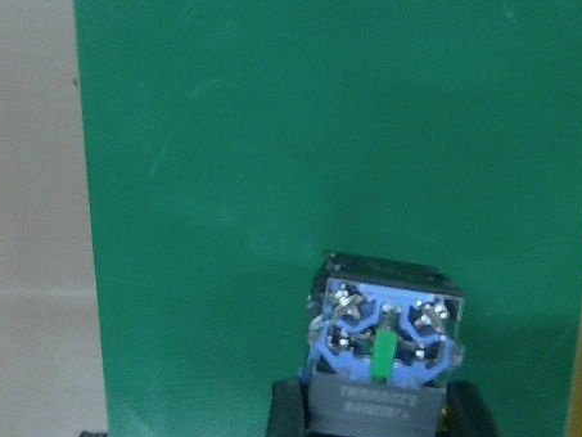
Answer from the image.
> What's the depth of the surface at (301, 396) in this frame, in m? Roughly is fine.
It's about 0.15m away.
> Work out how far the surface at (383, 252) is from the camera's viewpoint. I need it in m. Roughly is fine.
Looks like 0.19m.
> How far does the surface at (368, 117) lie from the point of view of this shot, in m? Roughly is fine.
I'd estimate 0.18m.
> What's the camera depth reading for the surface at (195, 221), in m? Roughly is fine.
Close to 0.19m.
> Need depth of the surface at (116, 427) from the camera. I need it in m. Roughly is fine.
0.21m from the camera.
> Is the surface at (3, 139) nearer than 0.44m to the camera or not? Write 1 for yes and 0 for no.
1
